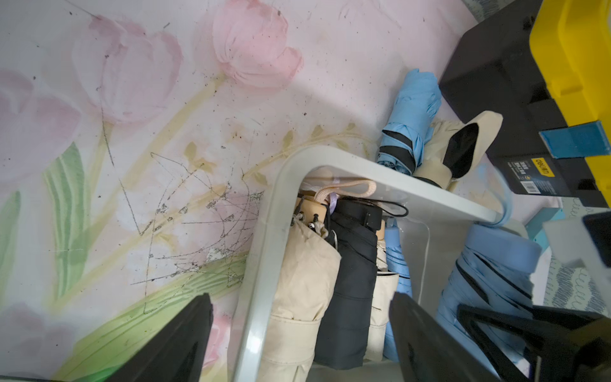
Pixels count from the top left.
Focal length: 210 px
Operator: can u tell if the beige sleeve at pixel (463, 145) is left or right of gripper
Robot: To reach the beige sleeve at pixel (463, 145), the hand has to go right.
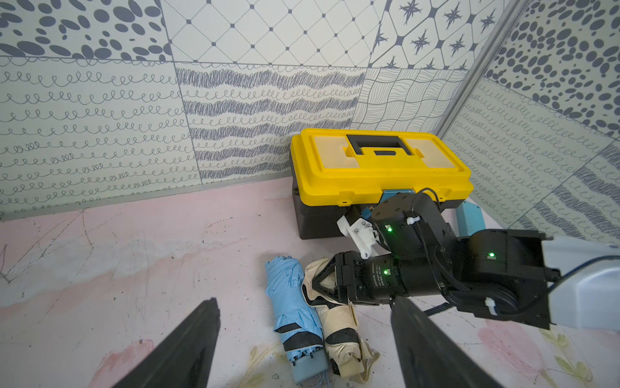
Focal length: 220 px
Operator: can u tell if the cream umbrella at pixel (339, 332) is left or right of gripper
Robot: To reach the cream umbrella at pixel (339, 332), the hand has to go right.
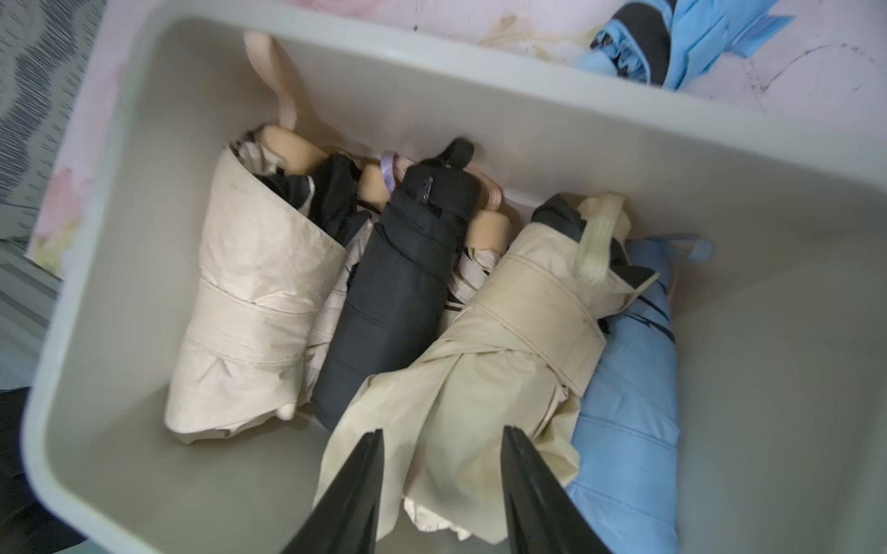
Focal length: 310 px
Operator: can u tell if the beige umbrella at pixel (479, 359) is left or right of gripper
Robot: To reach the beige umbrella at pixel (479, 359), the hand has to go right.
